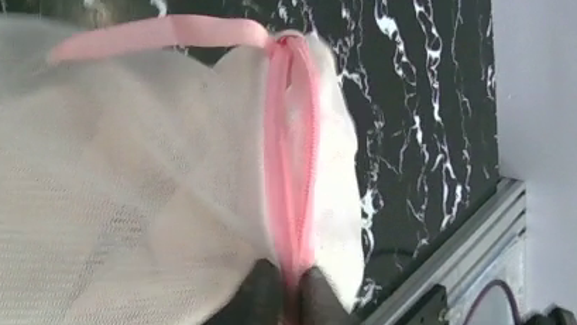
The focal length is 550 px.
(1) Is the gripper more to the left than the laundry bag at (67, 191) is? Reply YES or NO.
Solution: NO
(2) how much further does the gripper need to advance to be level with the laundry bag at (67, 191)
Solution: ~0.06 m
